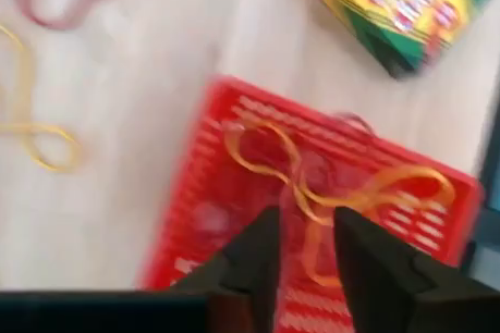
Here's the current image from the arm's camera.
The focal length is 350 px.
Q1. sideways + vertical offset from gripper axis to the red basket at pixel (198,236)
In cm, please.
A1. Left by 5.7 cm, down by 5.8 cm.

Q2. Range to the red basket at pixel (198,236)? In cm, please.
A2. ~21.1 cm.

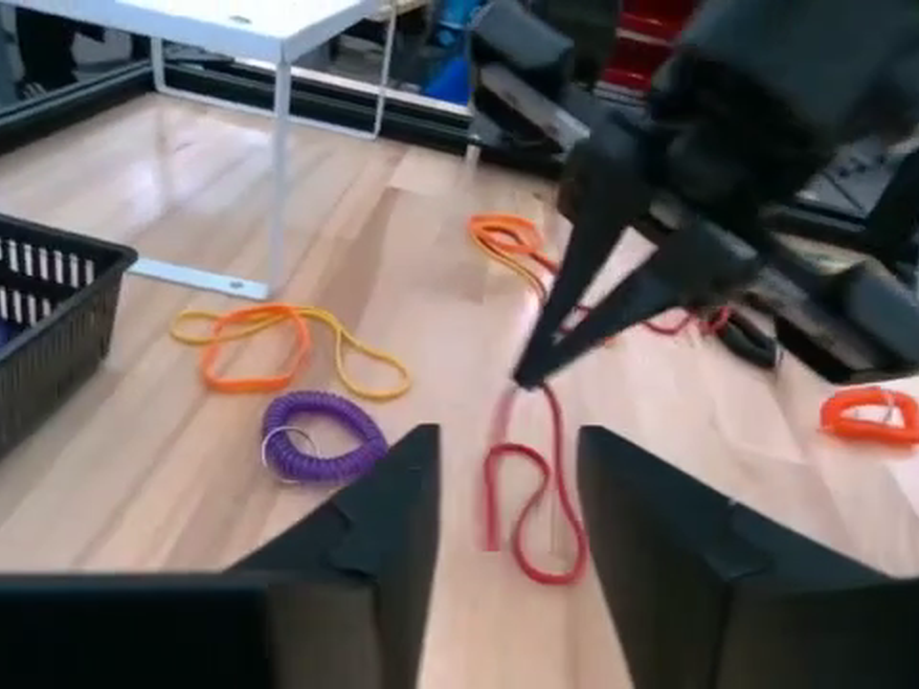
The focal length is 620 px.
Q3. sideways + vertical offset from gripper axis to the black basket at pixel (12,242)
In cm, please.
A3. Left by 20.0 cm, up by 0.9 cm.

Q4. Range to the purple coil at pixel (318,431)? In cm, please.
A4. ~27.2 cm.

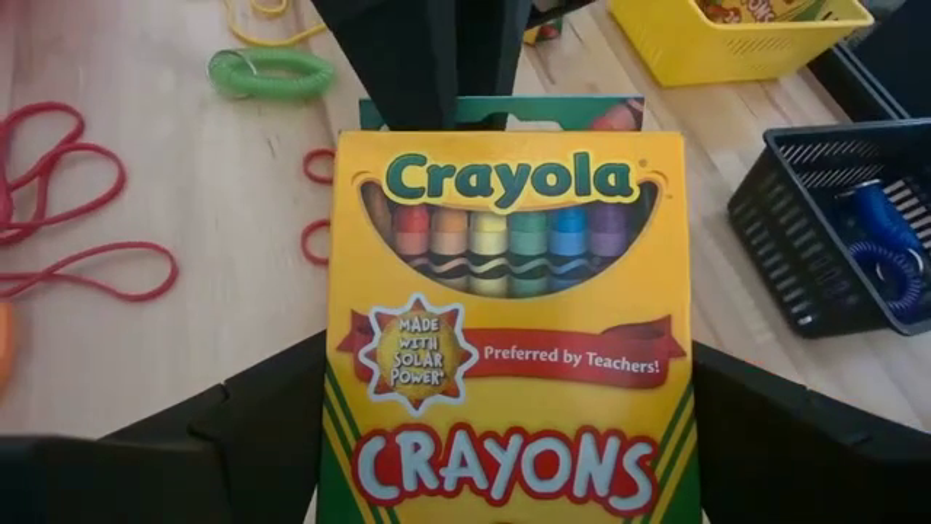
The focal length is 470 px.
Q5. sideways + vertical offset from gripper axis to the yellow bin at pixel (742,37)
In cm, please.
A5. Right by 16.1 cm, up by 8.7 cm.

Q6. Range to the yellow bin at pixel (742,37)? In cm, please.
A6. ~28.5 cm.

